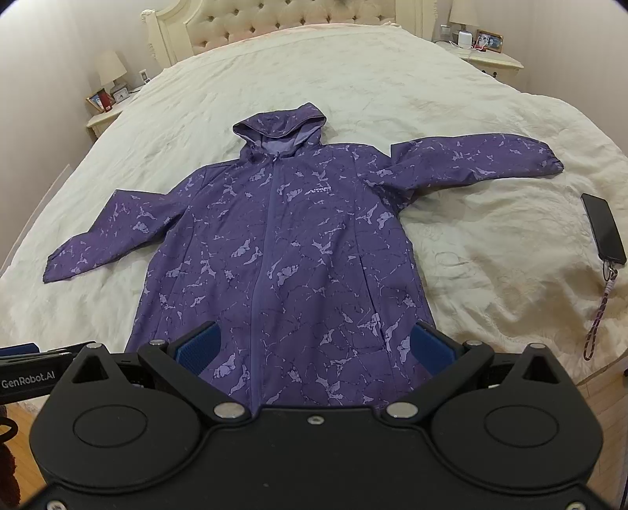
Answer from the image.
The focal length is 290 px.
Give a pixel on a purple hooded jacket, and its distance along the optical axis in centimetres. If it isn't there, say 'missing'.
(282, 251), 43.6 cm
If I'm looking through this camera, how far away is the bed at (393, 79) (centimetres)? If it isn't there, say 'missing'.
80.2 cm.
